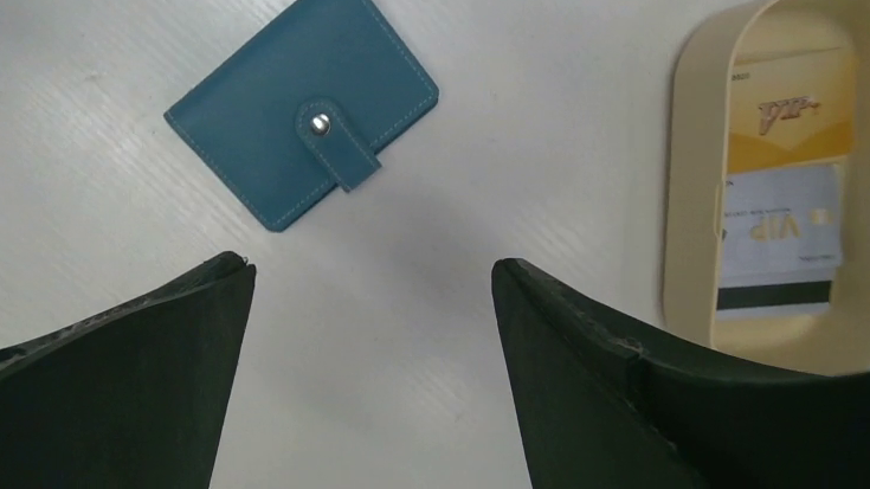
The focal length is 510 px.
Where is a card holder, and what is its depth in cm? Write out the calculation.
Location: (288, 121)
Edge pixels: (223, 181), (396, 33)
Apparent size = √((396 - 223)² + (181 - 33)²) = 228 px
Real size ≈ 10.3 cm
Depth = focal length × real size / apparent size = 510 × 10.3 / 228 = 23.0 cm
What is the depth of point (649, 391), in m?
0.07
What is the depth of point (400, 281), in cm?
26.5
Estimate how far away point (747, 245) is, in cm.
26.1
